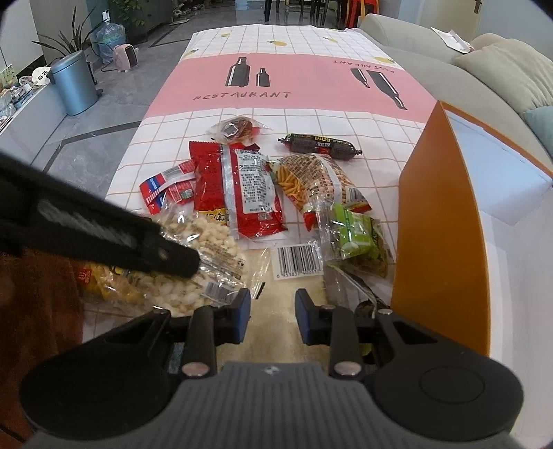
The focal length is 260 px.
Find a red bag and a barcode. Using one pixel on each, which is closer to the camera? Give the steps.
Red bag: pixel (238, 186), depth ≈ 23.9 cm
Barcode: pixel (297, 262), depth ≈ 20.0 cm
Comparison: 20.0 < 23.9
Closer to the camera: barcode
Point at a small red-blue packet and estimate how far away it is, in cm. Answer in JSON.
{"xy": [169, 186], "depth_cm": 25.2}
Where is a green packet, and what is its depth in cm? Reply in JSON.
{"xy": [356, 238], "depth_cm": 19.5}
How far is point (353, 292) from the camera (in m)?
0.185
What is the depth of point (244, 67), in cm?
46.5
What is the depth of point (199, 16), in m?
2.729
